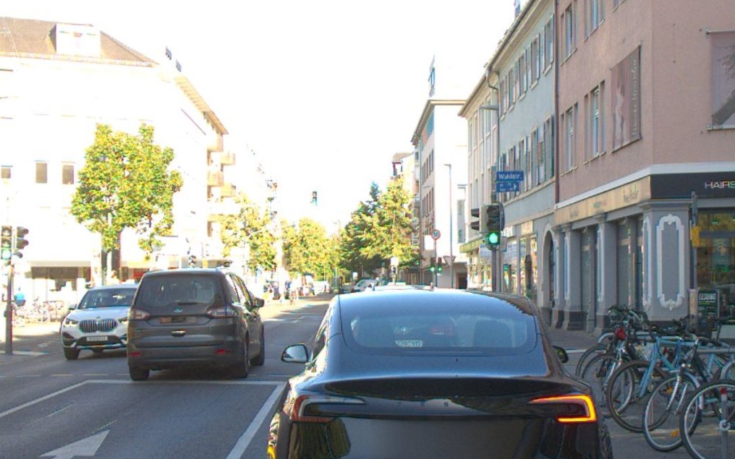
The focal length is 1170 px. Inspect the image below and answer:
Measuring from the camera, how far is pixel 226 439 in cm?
1139

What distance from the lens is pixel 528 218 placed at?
45.5 meters

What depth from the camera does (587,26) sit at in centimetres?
3474

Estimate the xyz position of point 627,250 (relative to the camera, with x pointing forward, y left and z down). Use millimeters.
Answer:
(31571, -7065, 548)

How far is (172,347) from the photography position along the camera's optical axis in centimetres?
1761

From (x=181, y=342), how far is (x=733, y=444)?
9919 millimetres

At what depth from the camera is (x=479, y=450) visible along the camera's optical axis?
5.55 m

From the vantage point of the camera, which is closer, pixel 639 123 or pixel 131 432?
pixel 131 432

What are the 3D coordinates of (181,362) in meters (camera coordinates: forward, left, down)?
(17.68, 2.82, 1.92)

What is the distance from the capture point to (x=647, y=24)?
27.4 m

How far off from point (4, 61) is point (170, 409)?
71502 mm

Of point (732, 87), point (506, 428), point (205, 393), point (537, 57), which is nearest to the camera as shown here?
point (506, 428)

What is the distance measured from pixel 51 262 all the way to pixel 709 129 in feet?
201

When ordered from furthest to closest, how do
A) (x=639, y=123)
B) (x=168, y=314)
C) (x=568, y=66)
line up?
(x=568, y=66)
(x=639, y=123)
(x=168, y=314)

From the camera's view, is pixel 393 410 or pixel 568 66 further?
pixel 568 66

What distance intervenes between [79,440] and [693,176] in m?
18.3

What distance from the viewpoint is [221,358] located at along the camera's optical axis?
17.7 m

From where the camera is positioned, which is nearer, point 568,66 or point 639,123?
point 639,123

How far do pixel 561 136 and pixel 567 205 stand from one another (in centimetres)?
261

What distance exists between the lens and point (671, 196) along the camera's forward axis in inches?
1045

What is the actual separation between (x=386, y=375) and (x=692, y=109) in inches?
881

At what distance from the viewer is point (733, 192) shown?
2602cm

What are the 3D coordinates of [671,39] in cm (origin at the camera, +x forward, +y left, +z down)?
(2671, -696, -414)
